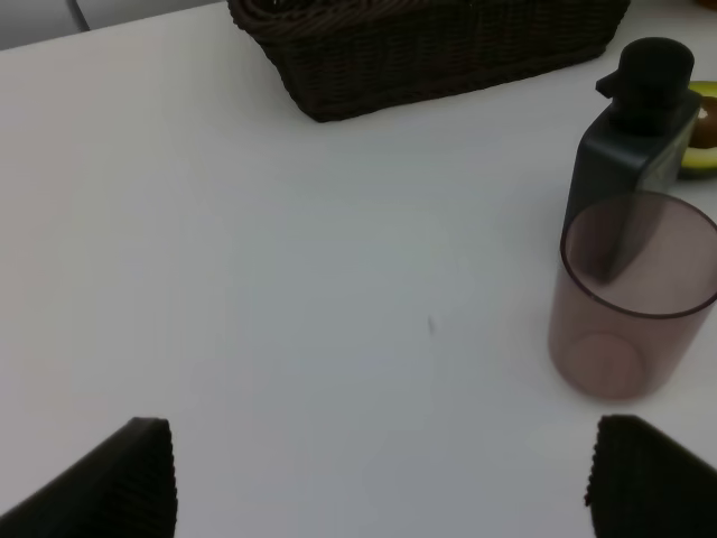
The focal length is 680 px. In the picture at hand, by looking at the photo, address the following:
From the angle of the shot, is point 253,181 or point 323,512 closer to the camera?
point 323,512

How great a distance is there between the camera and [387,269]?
423 mm

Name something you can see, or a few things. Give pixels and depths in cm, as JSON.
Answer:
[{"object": "pump bottle", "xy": [632, 146], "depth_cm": 33.9}, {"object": "avocado", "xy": [704, 139], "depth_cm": 41.9}, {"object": "cup", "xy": [632, 296], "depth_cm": 36.6}, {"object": "dark basket", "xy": [425, 56], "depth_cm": 48.0}]

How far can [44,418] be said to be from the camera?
0.381 meters

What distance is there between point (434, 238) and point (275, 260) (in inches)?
4.04

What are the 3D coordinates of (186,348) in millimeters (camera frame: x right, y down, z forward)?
(-100, 48, 401)

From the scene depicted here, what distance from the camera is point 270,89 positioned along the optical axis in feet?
1.743

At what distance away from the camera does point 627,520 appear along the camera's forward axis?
0.101 metres

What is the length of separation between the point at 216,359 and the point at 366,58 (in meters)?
0.226

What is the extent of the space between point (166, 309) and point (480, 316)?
18.9 cm

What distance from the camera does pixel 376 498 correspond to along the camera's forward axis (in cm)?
34.2

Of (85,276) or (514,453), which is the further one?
(85,276)

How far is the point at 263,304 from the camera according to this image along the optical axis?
0.414 meters

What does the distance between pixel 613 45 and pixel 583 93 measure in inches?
2.42

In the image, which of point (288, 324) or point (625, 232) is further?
point (288, 324)

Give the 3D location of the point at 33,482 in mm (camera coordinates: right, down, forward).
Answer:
(-169, 113, 360)

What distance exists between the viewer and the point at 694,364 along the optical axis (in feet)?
1.220

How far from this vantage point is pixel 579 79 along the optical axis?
0.513 meters
